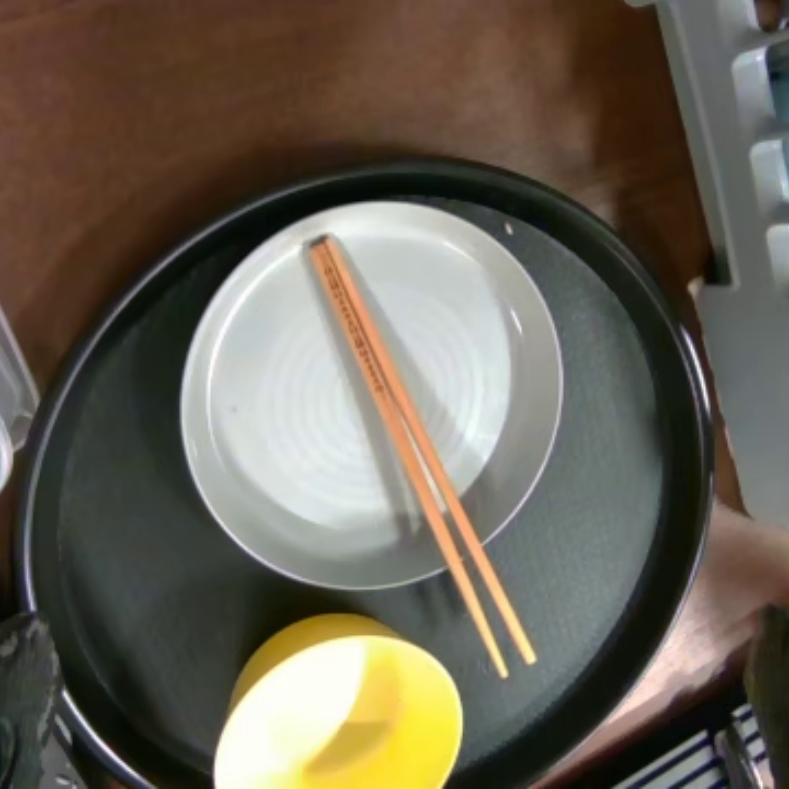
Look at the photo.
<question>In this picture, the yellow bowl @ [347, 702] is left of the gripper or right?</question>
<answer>left</answer>
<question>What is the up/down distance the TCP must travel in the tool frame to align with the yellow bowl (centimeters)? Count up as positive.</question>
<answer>-24.7</answer>
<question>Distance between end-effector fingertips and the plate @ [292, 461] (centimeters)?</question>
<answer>25.7</answer>
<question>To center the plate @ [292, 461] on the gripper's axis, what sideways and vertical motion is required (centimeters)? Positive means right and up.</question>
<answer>-5.7, -10.9</answer>
